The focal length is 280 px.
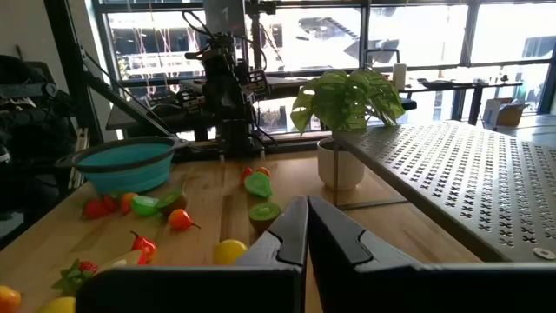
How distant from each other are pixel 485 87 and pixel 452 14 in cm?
189.0

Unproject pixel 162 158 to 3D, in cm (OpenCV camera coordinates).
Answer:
(-24.2, 0.4, 55.5)

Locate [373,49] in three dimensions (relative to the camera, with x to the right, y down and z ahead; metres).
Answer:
(1.234, -1.478, 3.839)

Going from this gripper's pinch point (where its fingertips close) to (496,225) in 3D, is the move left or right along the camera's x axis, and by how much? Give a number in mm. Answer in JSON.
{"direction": "right", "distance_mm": 133}

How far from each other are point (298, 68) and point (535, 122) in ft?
11.524

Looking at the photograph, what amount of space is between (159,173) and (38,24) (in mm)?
3947

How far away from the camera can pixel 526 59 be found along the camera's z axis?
4051 mm

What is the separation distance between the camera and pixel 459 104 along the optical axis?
388.5 centimetres

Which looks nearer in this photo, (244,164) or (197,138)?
(244,164)

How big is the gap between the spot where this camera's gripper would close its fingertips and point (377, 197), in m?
0.441

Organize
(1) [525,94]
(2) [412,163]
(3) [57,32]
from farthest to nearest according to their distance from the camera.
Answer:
(1) [525,94], (3) [57,32], (2) [412,163]

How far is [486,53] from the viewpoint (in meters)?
4.005

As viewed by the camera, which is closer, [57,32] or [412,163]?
[412,163]

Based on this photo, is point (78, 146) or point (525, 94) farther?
point (525, 94)

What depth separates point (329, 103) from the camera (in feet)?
1.446

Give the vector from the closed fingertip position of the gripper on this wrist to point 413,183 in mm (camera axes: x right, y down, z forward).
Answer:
(106, 5, 145)

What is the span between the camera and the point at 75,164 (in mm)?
505

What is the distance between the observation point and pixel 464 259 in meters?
0.353

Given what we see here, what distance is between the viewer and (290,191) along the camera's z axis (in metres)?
0.551

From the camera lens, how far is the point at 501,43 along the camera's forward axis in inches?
156.18

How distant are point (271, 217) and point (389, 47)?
407.2 cm

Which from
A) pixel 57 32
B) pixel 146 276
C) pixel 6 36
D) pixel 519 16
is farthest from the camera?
pixel 519 16

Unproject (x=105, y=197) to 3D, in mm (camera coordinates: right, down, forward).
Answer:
(-317, 73, 494)

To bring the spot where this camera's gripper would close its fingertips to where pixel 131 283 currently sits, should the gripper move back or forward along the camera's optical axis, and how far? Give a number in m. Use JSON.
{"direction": "back", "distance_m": 0.076}

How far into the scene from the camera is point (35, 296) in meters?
0.322

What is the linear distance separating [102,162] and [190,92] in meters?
0.255

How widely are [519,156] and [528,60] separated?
17.071ft
